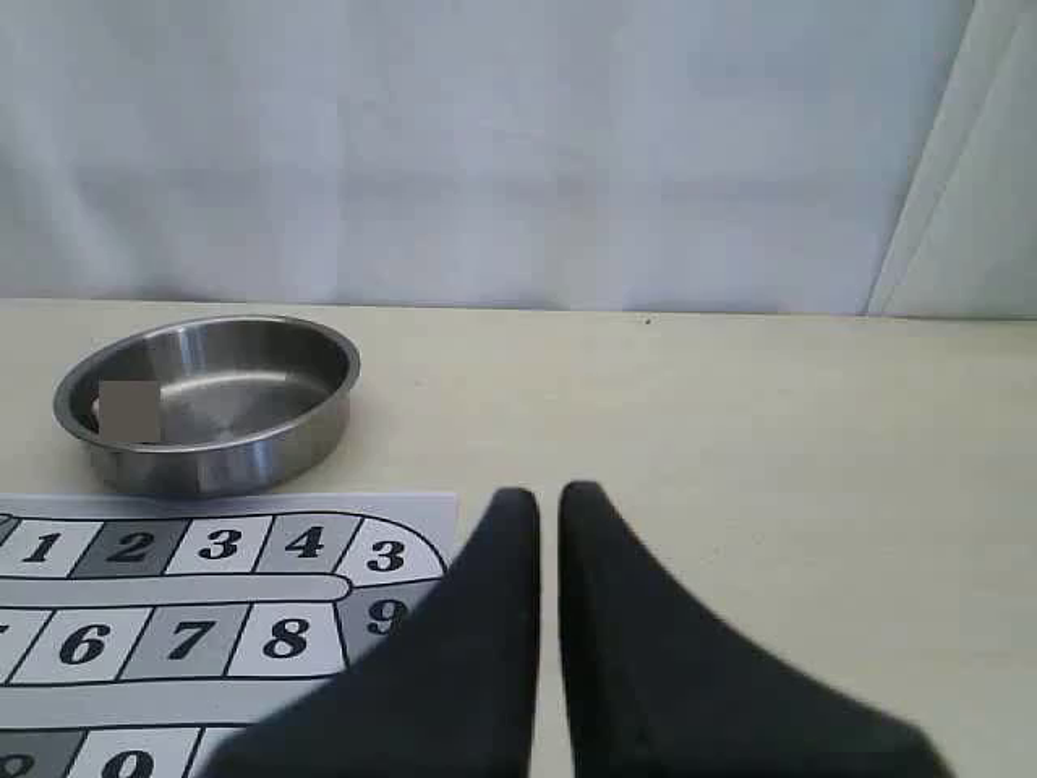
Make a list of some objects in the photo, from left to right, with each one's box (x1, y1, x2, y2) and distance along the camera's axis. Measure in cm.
1. white curtain: [0, 0, 971, 313]; 65.2 cm
2. number mat: [0, 493, 457, 778]; 37.5 cm
3. silver metal bowl: [53, 316, 360, 498]; 56.0 cm

